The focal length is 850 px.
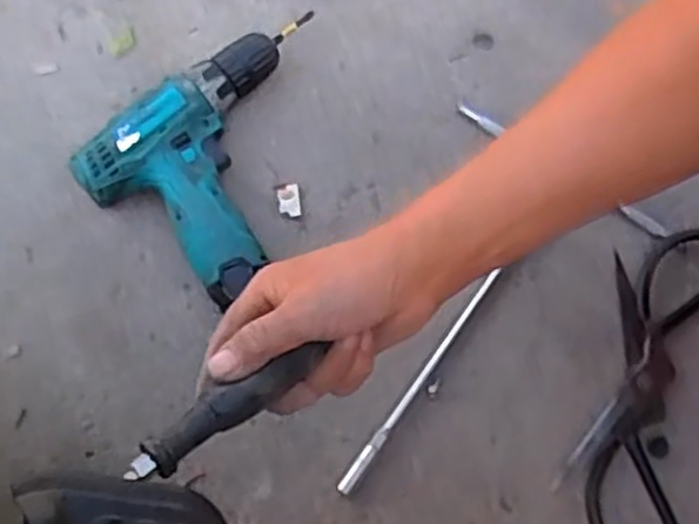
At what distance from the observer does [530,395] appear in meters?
0.610

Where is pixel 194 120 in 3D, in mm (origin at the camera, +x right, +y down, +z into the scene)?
(-117, -106, 628)

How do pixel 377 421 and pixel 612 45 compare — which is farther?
pixel 377 421

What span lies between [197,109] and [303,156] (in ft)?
0.299

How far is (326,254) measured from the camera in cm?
45.3

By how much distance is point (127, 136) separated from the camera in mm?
613

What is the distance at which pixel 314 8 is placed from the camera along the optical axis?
0.688 m

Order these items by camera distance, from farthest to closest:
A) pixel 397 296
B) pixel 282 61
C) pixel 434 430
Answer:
pixel 282 61
pixel 434 430
pixel 397 296

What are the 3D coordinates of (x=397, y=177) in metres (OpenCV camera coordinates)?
(0.037, -0.066, 0.662)

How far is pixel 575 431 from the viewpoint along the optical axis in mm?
601

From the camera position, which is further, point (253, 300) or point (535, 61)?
point (535, 61)

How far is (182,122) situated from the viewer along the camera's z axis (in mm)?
624

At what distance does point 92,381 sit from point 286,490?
160 millimetres

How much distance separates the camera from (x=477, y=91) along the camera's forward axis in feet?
2.242

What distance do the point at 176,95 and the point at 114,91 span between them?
82 millimetres

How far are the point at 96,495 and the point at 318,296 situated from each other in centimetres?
14.1

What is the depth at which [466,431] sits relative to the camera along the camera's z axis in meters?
0.600

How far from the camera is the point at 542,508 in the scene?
588mm

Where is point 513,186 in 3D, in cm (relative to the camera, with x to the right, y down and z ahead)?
(8.3, -3.9, 44.1)

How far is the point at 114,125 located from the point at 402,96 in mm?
225

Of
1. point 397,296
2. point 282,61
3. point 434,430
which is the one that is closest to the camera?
point 397,296

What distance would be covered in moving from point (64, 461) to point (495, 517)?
0.978 ft

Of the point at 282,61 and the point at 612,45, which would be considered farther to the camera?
the point at 282,61
